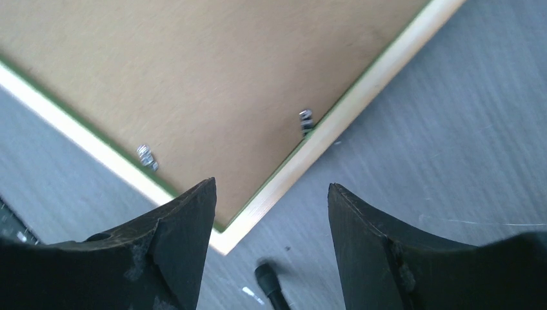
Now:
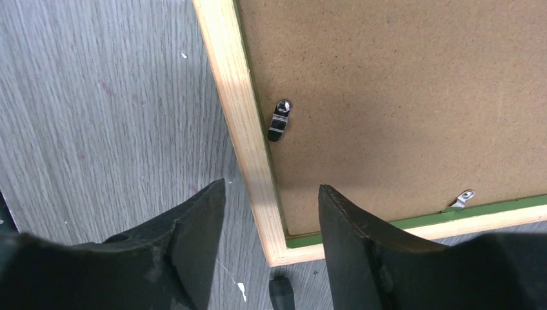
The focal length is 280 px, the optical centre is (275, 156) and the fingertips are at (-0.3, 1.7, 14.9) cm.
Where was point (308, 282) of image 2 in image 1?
[291, 262]
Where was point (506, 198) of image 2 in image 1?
[340, 94]
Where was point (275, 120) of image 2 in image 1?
[144, 160]
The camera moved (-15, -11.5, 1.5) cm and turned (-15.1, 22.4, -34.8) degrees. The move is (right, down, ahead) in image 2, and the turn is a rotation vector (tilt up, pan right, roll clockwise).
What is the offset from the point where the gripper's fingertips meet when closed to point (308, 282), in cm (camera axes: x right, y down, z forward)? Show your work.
Same point in image 1: (291, 262)
Lens distortion: small
With the camera's turn undone = (291, 262) rotated by (15.1, -22.4, 34.8) degrees = (141, 149)
Shift in x = 141 - 308 = -167 px
Pixels from centre = 141 - 275 = -134 px
Depth = (focal length · move right - pixels from centre · move ahead) / shift = (280 · (-15) - (-134) · 1.5) / (-167) = (-4200 - (-201)) / (-167) = -3999 / (-167) = 23.9 cm
Right of the camera = (x - centre x) · depth / focal length = (308 - 275) · 23.9 / 280 = 2.8 cm
Down from the camera = (y - centre y) · depth / focal length = (282 - 156) · 23.9 / 280 = 10.8 cm
Offset = (right, down, depth) - fingertips = (2.8, 10.8, 23.9) - (-0.3, 1.7, 14.9) = (3.1, 9.1, 9.0) cm
Between the fingers? no
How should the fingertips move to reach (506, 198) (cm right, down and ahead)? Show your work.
Same point in image 1: (340, 94)
Lens distortion: small
With the camera's turn undone = (340, 94) rotated by (15.1, -22.4, 34.8) degrees = (284, 37)
Shift in x = 284 - 506 = -222 px
Pixels from centre = 284 - 275 = 9 px
Depth = (focal length · move right - pixels from centre · move ahead) / shift = (280 · (-15) - 9 · 1.5) / (-222) = (-4200 - 13.5) / (-222) = -4213.5 / (-222) = 19.0 cm
Right of the camera ≈ 15.9 cm
Down from the camera ≈ 2.9 cm
Offset = (right, down, depth) - fingertips = (15.9, 2.9, 19.0) - (-0.3, 1.7, 14.9) = (16.2, 1.2, 4.1) cm
Between the fingers? no
